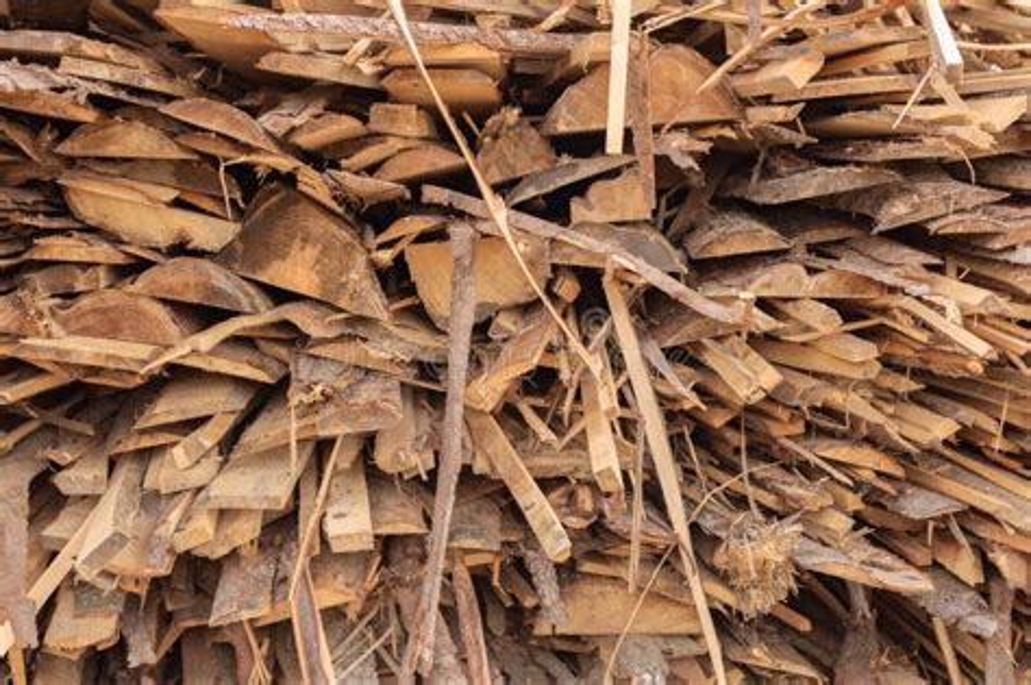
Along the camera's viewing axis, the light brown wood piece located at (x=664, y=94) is 1.89 metres out.
